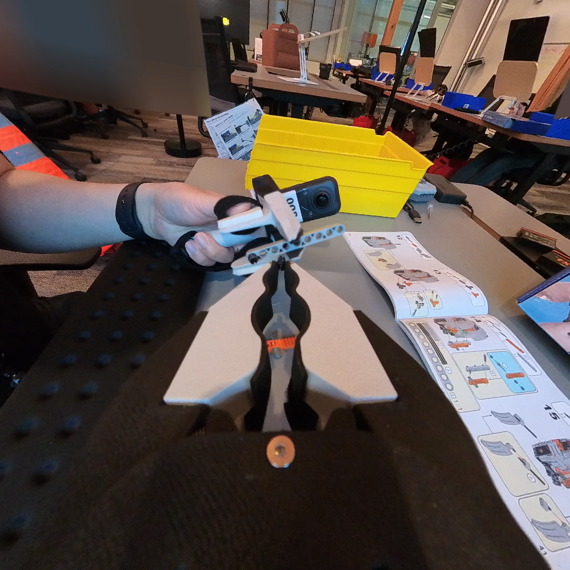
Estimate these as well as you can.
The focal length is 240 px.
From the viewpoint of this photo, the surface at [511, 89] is 1802 millimeters away.
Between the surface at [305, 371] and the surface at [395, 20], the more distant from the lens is the surface at [395, 20].
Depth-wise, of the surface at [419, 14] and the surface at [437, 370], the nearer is the surface at [437, 370].
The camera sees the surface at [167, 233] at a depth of 254 millimeters.
